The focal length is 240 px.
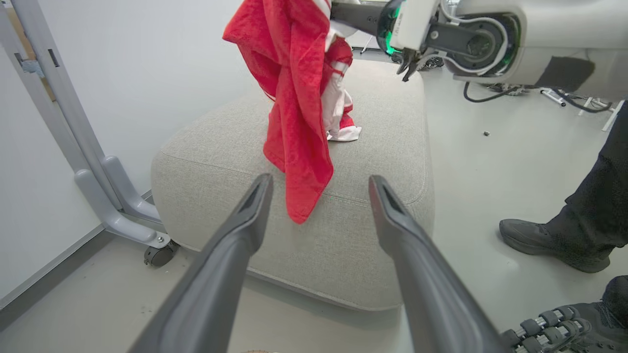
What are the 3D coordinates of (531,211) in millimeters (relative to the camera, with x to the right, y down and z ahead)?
(813, 89, 858)

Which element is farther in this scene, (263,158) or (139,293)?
(139,293)

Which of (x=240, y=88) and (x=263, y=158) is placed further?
(x=240, y=88)

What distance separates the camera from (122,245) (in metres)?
0.696

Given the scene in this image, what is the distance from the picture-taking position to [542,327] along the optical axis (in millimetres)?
359

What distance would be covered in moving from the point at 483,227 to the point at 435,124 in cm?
94.3

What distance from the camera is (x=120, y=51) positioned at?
600mm

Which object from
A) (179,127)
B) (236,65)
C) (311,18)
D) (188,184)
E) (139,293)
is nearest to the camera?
(311,18)

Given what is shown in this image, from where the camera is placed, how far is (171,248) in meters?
0.662

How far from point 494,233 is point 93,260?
48.31 inches

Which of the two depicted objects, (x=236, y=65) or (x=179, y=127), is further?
(x=236, y=65)

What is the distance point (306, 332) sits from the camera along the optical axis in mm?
533

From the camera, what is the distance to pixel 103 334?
499 millimetres

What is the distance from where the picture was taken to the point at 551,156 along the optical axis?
48.38 inches

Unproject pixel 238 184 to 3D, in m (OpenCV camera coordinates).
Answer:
(-0.134, -0.005, 0.423)

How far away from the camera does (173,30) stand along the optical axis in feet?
2.394

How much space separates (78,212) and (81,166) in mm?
121

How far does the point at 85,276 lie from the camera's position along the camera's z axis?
60.9 centimetres

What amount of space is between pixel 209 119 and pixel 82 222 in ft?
1.478

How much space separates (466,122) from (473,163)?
0.583m

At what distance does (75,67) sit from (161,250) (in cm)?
48.3

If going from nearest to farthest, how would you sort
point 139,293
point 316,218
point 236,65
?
point 316,218 < point 139,293 < point 236,65

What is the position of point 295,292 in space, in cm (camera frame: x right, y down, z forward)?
(-4.7, 26.9, 60.8)
